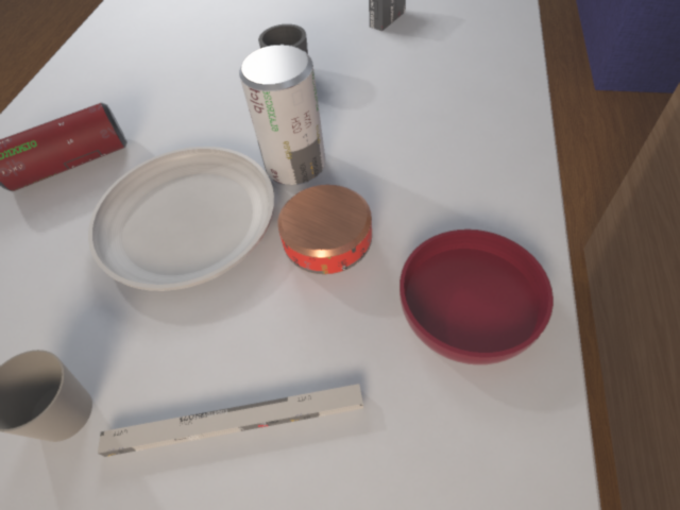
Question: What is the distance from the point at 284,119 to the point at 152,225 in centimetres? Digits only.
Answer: 17.4

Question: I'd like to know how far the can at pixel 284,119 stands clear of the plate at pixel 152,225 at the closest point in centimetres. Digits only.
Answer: 0.5

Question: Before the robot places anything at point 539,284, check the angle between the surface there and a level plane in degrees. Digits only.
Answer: 82

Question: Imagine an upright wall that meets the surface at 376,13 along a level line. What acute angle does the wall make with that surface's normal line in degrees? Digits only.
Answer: 90

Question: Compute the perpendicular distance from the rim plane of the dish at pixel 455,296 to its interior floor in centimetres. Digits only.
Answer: 2.0

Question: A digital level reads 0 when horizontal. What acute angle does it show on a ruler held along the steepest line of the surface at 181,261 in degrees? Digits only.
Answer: 0

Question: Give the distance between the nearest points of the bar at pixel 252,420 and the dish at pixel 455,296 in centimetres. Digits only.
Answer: 6.0

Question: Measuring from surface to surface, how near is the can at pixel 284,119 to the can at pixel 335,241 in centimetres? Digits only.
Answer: 3.4

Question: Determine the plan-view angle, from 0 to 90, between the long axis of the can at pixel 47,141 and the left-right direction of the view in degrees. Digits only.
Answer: 29

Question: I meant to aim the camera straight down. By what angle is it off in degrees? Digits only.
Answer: 36

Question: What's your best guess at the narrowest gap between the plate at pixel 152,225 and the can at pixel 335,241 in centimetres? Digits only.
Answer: 1.2

